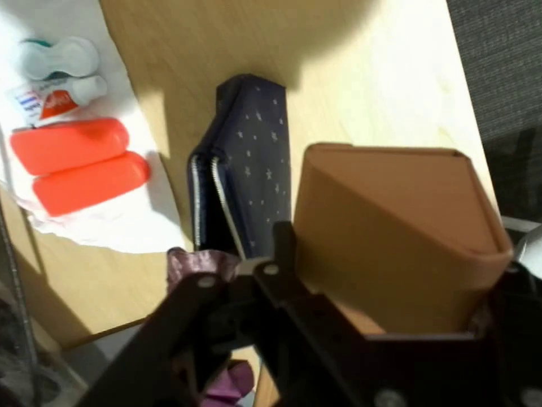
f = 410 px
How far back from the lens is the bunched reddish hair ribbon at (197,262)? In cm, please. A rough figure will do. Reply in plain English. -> Close to 26 cm.
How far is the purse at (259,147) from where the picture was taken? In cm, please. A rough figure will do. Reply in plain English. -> Somewhere near 30 cm.
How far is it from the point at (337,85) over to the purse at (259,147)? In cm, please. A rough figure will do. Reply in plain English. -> Roughly 9 cm in a straight line.
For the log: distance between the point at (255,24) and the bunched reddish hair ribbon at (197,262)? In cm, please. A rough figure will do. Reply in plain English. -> The distance is about 19 cm.
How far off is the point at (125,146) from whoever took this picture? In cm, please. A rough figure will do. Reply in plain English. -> Somewhere near 38 cm.
